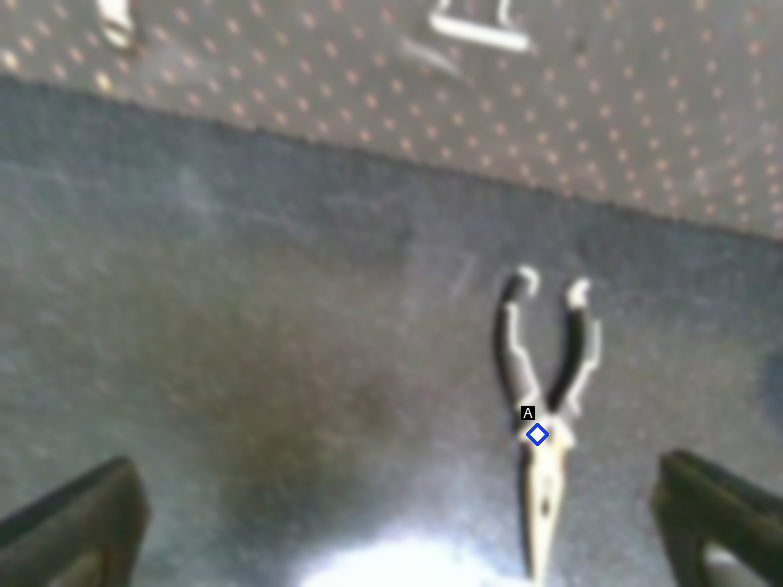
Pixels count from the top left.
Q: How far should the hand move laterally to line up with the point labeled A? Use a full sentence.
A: Taken left-right from the claw, the point labeled A is located 72 millimetres to the right.
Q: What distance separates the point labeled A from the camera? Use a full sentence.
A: The depth of the point labeled A is 292 millimetres.
